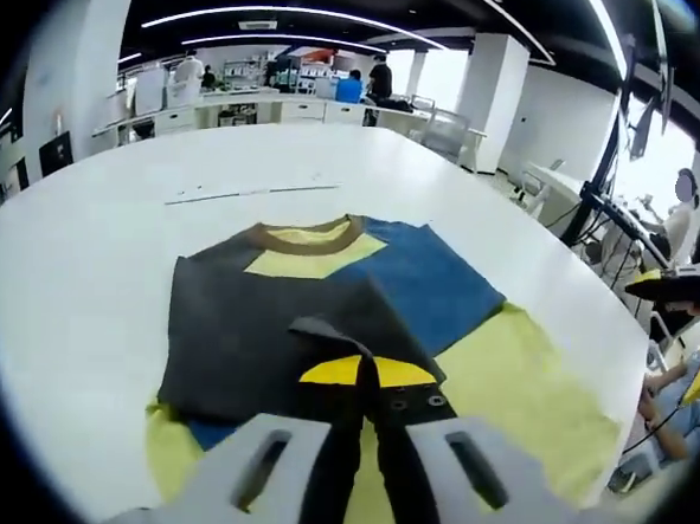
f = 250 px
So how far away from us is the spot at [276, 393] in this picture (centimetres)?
14.5 cm.

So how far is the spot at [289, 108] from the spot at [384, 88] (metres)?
2.735 m.

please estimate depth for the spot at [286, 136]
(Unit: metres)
0.662 m.

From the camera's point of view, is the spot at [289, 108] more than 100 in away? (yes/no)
No.

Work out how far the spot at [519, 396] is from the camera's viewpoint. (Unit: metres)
0.159 m.

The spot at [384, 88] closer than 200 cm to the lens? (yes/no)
No.

